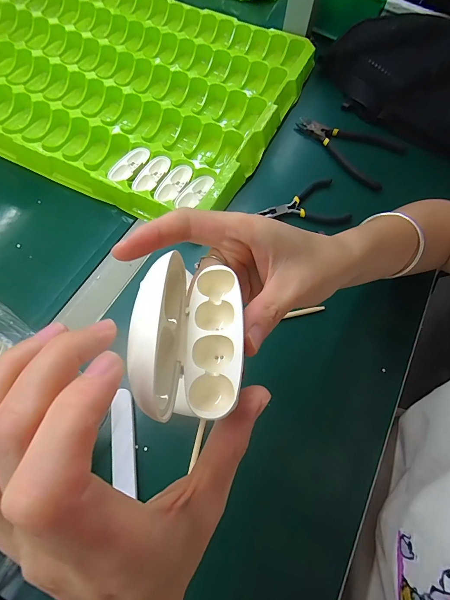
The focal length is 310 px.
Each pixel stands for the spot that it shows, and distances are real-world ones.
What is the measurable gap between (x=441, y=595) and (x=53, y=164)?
50.7 cm

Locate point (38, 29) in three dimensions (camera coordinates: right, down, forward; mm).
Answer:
(-301, -437, 496)

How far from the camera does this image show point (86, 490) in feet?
0.256

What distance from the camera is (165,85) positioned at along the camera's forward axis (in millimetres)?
470

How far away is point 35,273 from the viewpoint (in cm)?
34.9

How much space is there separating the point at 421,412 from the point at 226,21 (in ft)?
2.045

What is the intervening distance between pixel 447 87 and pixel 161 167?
1.273 ft

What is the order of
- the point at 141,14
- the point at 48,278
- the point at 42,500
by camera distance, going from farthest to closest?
the point at 141,14
the point at 48,278
the point at 42,500

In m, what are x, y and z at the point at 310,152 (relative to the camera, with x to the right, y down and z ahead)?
(0.120, -0.209, 0.441)

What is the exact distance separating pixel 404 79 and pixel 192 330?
0.507 meters

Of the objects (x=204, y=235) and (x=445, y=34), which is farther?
(x=445, y=34)

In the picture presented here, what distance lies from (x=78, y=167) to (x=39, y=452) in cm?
37.5

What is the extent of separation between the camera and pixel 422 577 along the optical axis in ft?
0.642

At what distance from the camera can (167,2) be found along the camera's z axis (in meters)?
0.522

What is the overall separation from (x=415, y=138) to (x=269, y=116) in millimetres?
217

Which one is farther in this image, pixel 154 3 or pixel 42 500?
pixel 154 3

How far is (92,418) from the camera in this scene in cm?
8.1

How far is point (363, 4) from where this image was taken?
1.540 feet

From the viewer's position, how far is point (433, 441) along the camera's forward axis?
254 mm

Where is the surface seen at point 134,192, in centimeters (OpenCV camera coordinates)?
(-10.4, -12.4, 35.8)

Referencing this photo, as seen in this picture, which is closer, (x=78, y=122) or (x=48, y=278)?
(x=48, y=278)

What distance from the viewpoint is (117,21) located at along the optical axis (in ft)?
1.662

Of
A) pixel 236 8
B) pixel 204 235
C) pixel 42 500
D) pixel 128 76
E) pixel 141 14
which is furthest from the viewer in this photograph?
pixel 236 8
